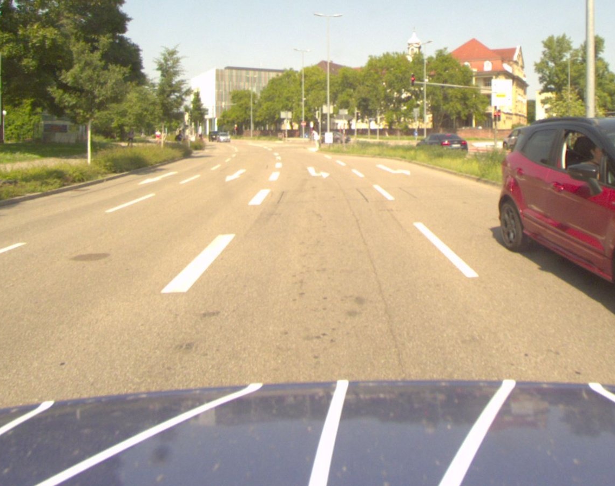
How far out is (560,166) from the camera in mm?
5884

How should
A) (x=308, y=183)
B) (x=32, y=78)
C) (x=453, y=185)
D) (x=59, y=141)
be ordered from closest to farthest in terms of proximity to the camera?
(x=453, y=185), (x=308, y=183), (x=32, y=78), (x=59, y=141)

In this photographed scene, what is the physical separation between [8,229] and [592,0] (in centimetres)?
1281

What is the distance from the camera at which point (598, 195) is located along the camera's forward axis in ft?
13.6

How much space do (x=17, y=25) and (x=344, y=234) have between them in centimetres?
2518

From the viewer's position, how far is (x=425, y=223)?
8.55 metres

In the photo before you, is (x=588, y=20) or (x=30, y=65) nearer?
(x=588, y=20)

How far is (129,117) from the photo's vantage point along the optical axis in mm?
61514

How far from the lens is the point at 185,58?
2881 centimetres

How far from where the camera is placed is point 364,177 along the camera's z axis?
16867 millimetres

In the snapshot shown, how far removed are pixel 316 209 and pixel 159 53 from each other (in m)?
22.9

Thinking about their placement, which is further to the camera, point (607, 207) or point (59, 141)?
point (59, 141)

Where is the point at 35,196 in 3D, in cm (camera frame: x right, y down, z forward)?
(-730, -135, 1394)

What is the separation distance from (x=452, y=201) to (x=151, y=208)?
23.0 feet

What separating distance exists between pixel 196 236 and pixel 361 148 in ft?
83.4

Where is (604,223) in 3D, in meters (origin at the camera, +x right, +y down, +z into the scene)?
(2.43, -0.16, 3.90)

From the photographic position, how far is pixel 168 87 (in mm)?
28741

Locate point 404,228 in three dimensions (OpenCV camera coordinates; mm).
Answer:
(1640, -254, 8239)

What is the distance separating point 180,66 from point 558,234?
28461mm

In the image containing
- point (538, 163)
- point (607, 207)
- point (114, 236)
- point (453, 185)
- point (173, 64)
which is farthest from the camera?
point (173, 64)

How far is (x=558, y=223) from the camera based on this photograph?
4598 millimetres

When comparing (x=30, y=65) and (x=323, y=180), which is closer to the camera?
(x=323, y=180)

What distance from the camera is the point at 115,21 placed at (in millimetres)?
27196
